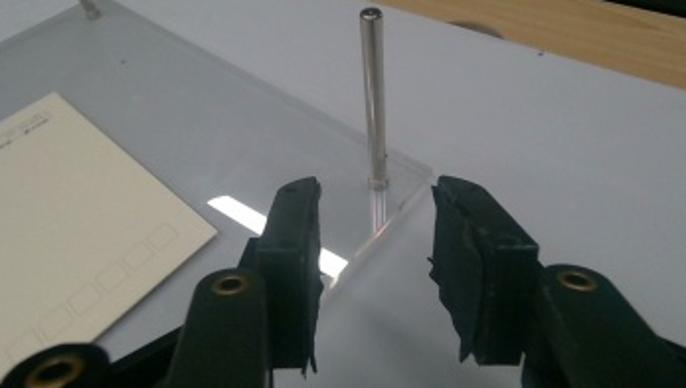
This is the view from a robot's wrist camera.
Q1. Calculate the distance from the spot at pixel [439, 113] to the spot at pixel [505, 80]. Answer in cm.
A1. ~4.0 cm

Q2. Tell me how far it is between the spot at pixel [422, 149] and the spot at pixel [89, 165]. Answer in cm.
A2. ~14.3 cm

Q3. Which one is closer to the lens, the spot at pixel [291, 200] or the spot at pixel [89, 165], in this image?
A3. the spot at pixel [291, 200]

Q4. Tell me which of the spot at pixel [520, 339] and the spot at pixel [505, 80] sits nearer to the lens.
A4. the spot at pixel [520, 339]

Q5. The spot at pixel [6, 313] vs the spot at pixel [439, 113]: is the first one nearer the camera? (Y/N)
A5. Y

Q6. Is the spot at pixel [422, 149] more distant from the camera than 10 cm? (Y/N)
A6. Y

